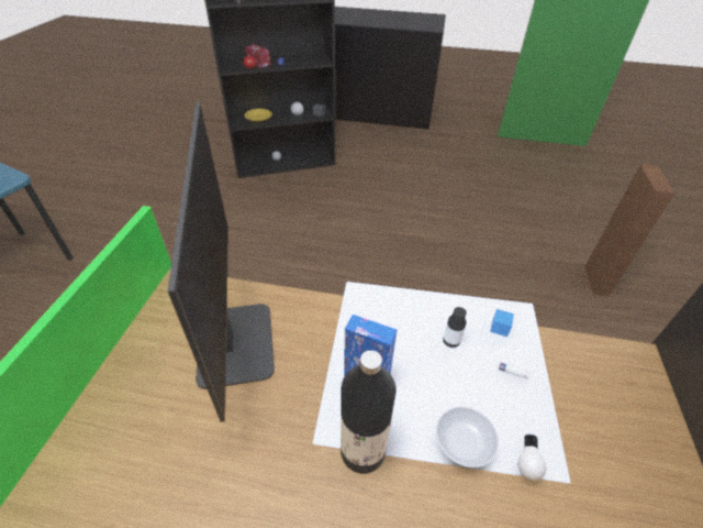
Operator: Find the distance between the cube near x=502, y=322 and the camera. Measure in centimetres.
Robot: 102.1
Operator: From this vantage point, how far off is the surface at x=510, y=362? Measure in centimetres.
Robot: 99.1
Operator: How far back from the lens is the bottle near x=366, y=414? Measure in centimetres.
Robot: 64.7
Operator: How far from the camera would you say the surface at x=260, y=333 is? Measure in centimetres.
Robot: 102.4
